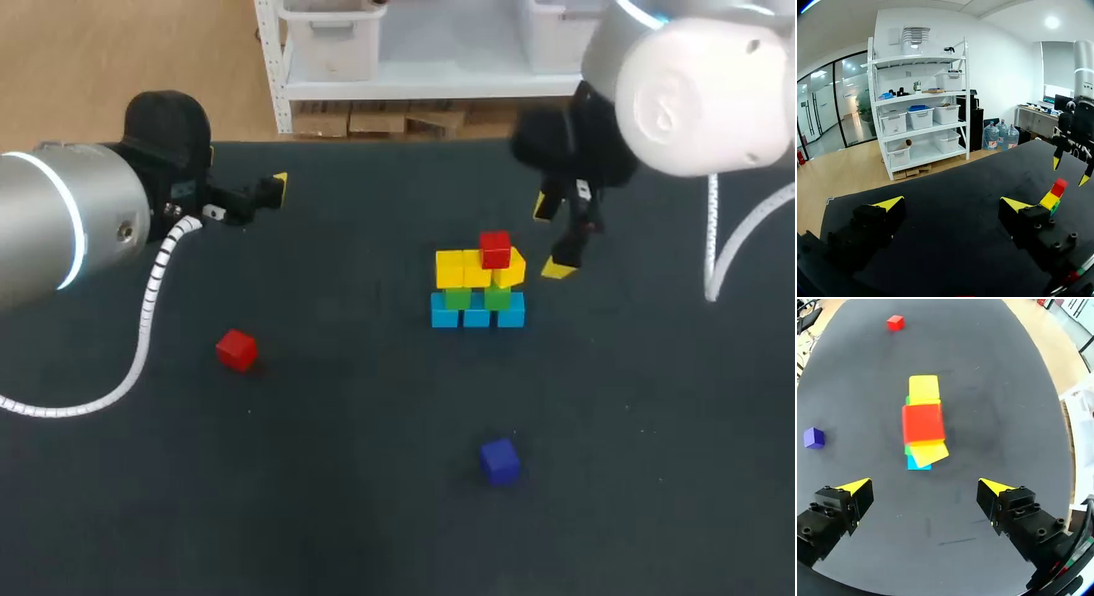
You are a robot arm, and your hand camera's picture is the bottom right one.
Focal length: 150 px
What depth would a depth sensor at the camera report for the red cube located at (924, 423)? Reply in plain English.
Maybe 4.3 inches.
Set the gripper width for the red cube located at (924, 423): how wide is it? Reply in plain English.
Roughly 1.2 inches.
